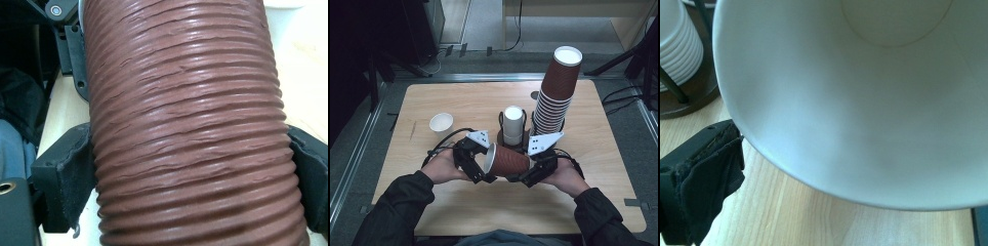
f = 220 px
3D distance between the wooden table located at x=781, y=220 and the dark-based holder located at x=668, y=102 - 0.131 m
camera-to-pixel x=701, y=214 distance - 0.068 m
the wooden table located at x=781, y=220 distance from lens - 0.178 m
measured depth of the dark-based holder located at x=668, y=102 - 0.182 m
